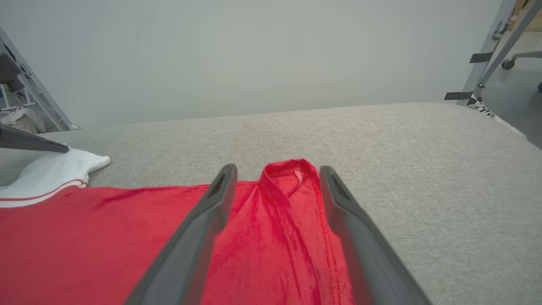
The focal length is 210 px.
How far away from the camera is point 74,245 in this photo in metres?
0.170

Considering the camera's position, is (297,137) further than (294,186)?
Yes

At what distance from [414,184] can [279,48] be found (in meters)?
0.360

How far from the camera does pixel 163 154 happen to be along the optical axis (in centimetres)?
26.2

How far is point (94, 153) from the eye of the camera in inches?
11.14

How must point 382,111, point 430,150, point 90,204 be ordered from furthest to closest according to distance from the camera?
point 382,111, point 430,150, point 90,204

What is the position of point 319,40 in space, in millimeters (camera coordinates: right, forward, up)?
(99, 411, 223)

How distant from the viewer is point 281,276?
14.1cm

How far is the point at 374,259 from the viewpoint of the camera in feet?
0.200

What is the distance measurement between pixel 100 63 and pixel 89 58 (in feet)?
0.092

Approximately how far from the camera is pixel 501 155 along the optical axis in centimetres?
22.1

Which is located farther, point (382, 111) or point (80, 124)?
point (80, 124)

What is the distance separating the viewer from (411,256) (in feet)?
0.489

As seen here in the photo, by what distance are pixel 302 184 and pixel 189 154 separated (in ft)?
0.477

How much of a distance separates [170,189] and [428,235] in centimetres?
23.0

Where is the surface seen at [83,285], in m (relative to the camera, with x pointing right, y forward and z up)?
(-0.136, 0.144, -0.097)

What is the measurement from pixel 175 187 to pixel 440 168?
0.272 meters

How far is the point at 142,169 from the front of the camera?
0.799 feet

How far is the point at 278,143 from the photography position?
262 millimetres

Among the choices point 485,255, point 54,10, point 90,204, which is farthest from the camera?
point 54,10

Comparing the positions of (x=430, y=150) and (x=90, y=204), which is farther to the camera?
(x=430, y=150)

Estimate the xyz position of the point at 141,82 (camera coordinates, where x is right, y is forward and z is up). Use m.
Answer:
(-0.326, 0.518, 0.178)

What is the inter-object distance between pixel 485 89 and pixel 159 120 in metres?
1.560
